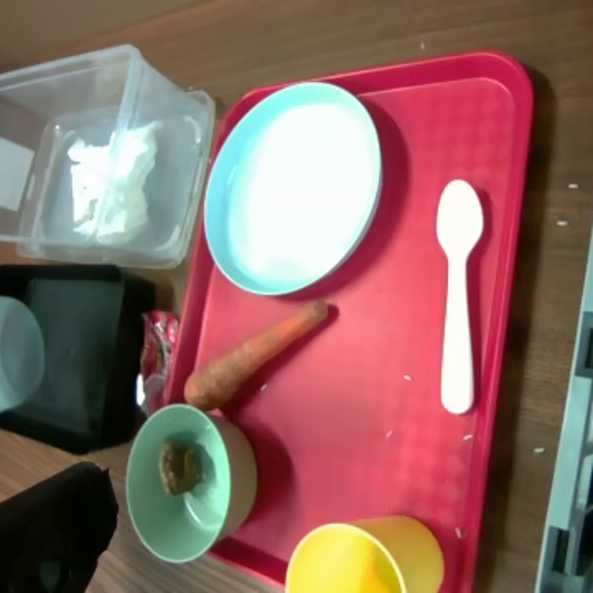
Direction to move the gripper sideways, toward the carrot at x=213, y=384: left.
Sliding the plate at x=294, y=182 over to the carrot would move it in the image in this vertical direction: down.
The gripper backs away from the plate at x=294, y=182 by moving to the right.
